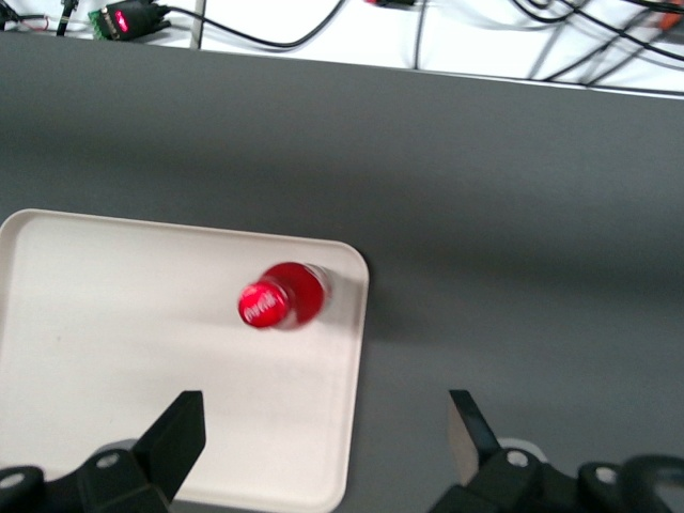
Q1. Measure how far the coke bottle at (282, 299) is from the gripper's fingertips. Use cm. Just the number.
A1. 8.5

Q2. Give me the side offset to the tray at (118, 354), measured from the fingertips. Use cm. Just the number. Count right as positive.
A2. -22.1

